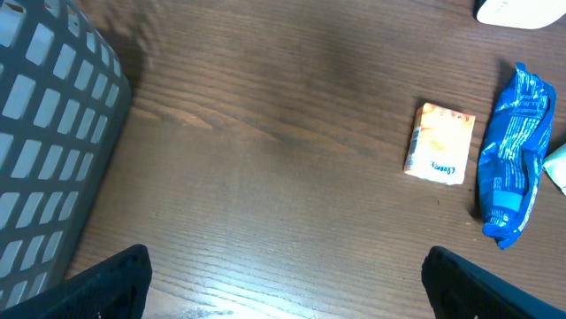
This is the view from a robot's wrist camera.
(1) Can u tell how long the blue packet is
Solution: 173 mm
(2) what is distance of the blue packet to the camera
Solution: 300 mm
